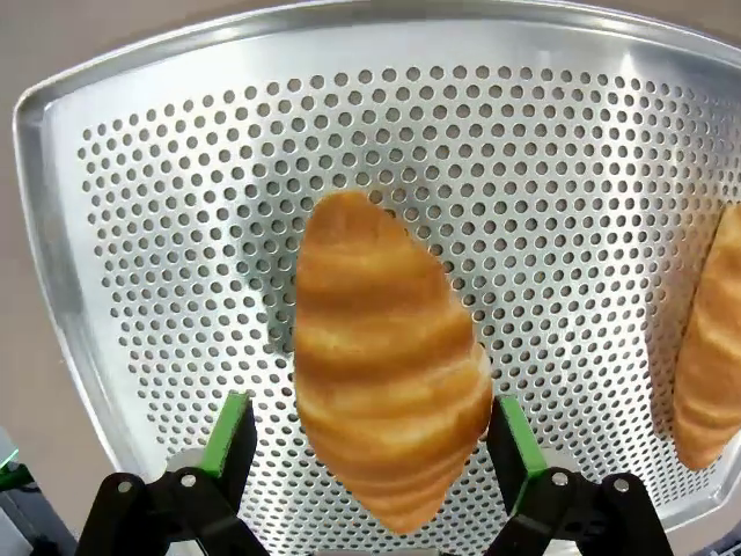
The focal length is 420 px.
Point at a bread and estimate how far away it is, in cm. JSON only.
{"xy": [395, 381], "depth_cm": 11.8}
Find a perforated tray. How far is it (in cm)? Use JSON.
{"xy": [554, 144], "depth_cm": 13.8}
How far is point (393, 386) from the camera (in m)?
0.12
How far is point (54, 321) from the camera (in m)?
0.15
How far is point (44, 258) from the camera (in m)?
0.14
